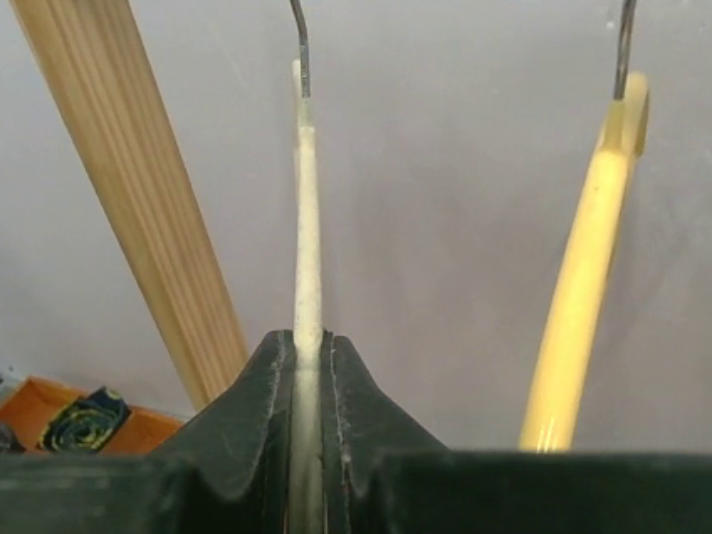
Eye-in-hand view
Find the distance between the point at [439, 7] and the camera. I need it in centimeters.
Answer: In this image, the depth of the point at [439, 7] is roughly 42.3 cm.
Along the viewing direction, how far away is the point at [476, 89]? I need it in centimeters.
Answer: The range from the camera to the point at [476, 89] is 44.9 cm.
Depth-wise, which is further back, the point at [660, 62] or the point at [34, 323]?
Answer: For the point at [660, 62] versus the point at [34, 323], the deeper object is the point at [34, 323].
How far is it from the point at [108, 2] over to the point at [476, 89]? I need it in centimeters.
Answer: The Euclidean distance from the point at [108, 2] to the point at [476, 89] measures 25.9 cm.
